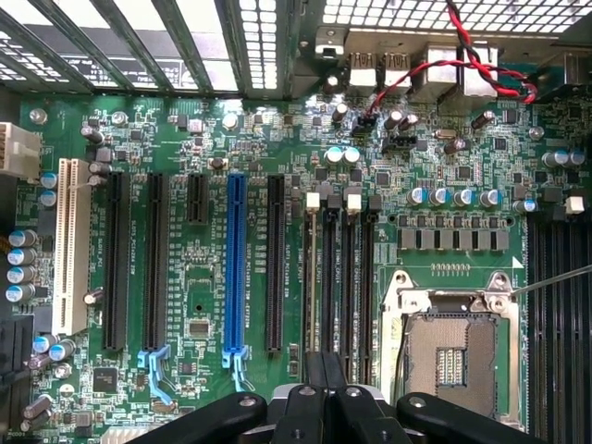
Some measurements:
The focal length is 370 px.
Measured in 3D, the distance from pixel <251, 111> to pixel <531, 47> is 0.144m.
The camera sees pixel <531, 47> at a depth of 0.177m.
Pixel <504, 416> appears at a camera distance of 0.196m.
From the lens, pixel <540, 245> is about 0.200m away.
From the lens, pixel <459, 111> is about 0.198m away.
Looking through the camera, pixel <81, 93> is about 0.193m away.
